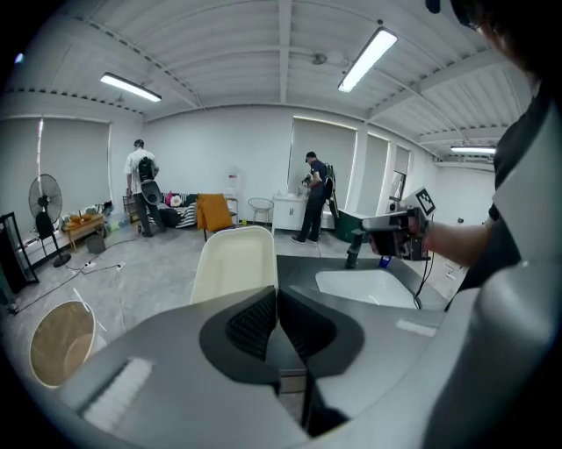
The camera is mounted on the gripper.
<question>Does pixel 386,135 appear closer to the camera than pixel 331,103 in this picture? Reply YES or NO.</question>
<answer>NO</answer>
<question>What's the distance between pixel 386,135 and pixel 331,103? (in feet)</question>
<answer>roughly 5.8 feet</answer>
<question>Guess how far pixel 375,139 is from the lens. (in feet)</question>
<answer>Close to 8.7 feet.</answer>
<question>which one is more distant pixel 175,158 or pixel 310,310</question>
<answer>Pixel 175,158.</answer>
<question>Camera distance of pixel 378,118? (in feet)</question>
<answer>Roughly 7.0 feet.</answer>
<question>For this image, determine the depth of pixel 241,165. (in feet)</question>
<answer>Somewhere near 9.1 feet.</answer>
